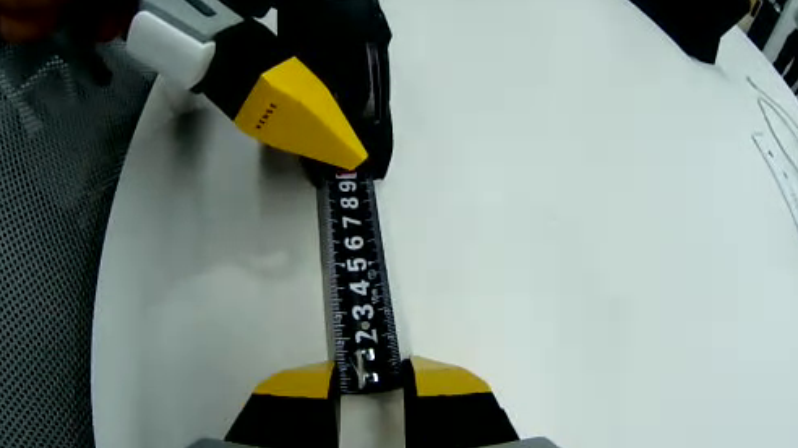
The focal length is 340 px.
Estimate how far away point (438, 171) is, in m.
0.17
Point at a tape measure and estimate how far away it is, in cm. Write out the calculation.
Location: (360, 320)
Endpoints: (328, 288), (387, 278)
Apparent size = √((387 - 328)² + (288 - 278)²) = 60 px
Real size ≈ 2.3 cm
Distance = focal length · real size / apparent size = 340 · 2.3 / 60 = 13.0 cm
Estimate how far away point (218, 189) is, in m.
0.17
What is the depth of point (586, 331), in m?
0.12
